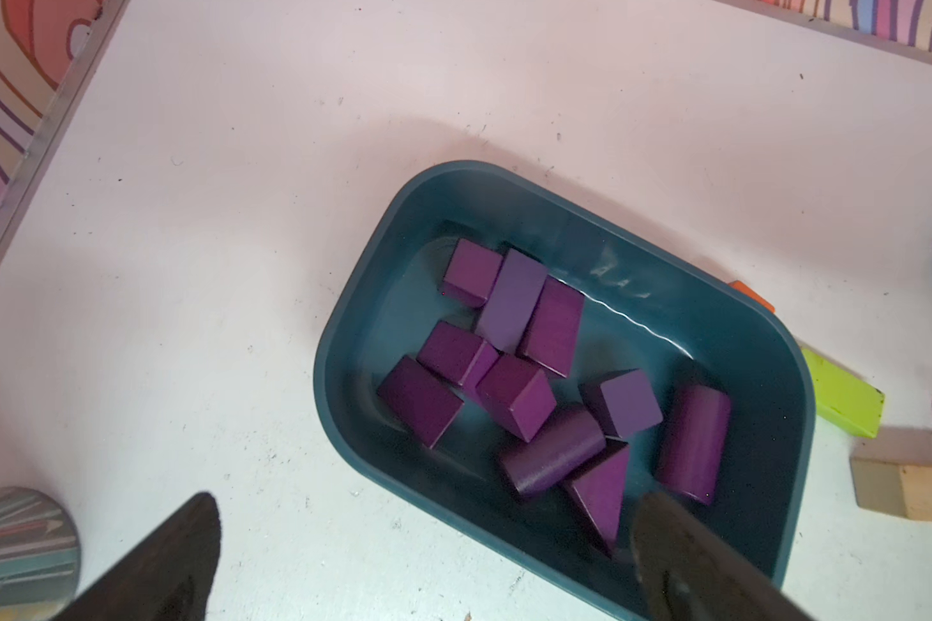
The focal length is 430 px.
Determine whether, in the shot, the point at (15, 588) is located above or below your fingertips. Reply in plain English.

In the shot, the point at (15, 588) is below the fingertips.

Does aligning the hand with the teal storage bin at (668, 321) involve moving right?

Yep

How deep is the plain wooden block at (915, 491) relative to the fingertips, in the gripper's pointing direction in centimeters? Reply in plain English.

About 10.8 cm along the axis.

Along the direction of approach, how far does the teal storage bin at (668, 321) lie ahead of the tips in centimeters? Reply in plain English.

17.2 cm along the approach axis.

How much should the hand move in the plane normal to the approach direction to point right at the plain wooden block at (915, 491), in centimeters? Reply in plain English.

Move the gripper 28.8 cm right and 13.3 cm down.

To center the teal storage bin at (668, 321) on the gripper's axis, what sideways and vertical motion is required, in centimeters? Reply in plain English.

The alignment correction needed for the teal storage bin at (668, 321) in the gripper's own frame is 15.7 cm right and 6.2 cm down.

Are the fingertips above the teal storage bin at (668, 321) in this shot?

Nope.

